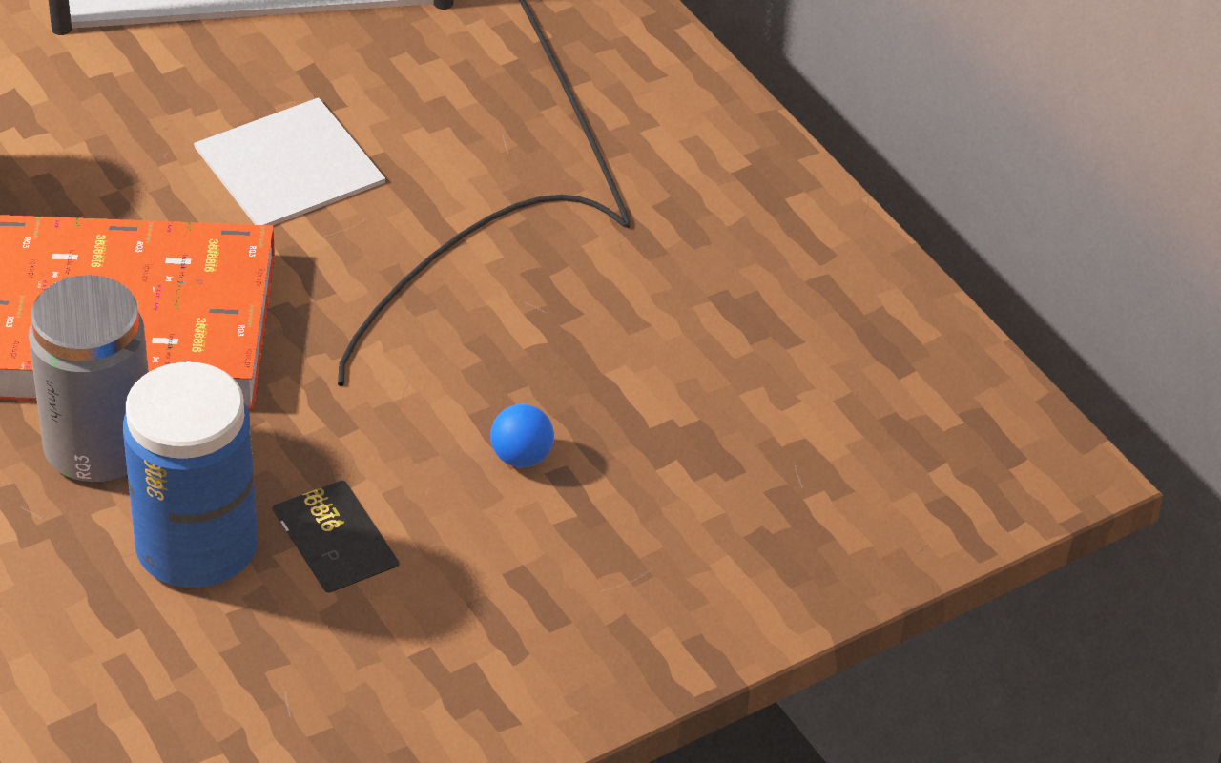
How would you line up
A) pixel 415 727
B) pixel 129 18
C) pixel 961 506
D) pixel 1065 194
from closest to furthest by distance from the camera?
pixel 415 727 < pixel 961 506 < pixel 1065 194 < pixel 129 18

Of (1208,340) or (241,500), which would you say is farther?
(1208,340)

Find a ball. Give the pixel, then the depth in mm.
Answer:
(522, 436), 2283 mm

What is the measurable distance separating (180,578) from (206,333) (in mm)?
210

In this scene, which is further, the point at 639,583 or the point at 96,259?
the point at 96,259

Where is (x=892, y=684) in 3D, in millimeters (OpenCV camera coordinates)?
(246, 265, 2998)

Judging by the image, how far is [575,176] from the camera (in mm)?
2520

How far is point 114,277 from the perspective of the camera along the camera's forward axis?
94.03 inches

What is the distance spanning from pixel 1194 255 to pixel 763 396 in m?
0.310

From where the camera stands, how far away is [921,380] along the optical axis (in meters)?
2.383

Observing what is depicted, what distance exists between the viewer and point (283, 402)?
2349mm

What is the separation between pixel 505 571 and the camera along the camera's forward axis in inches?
88.48

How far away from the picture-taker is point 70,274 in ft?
7.838

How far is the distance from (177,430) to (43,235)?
0.335m

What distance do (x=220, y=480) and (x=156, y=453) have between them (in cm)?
4.6

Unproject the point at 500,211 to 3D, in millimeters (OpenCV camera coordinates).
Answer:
(-80, -123, 2485)

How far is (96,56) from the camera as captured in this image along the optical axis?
2599 millimetres

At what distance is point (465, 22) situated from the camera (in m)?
2.640
